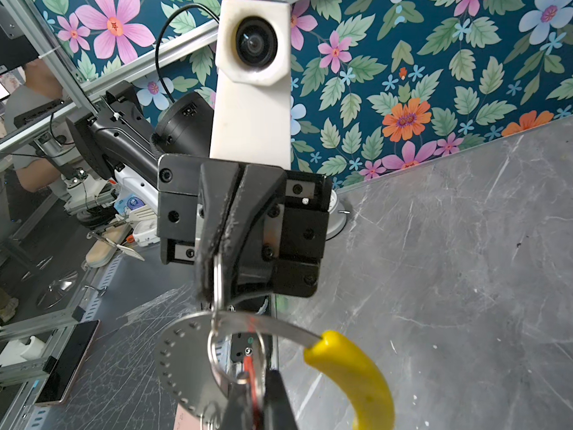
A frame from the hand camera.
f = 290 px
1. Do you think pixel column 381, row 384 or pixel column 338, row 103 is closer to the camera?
pixel column 381, row 384
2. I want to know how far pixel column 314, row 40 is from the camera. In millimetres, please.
about 587 mm
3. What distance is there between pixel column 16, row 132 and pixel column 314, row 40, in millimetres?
about 732 mm
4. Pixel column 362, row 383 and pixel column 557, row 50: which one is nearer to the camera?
pixel column 362, row 383
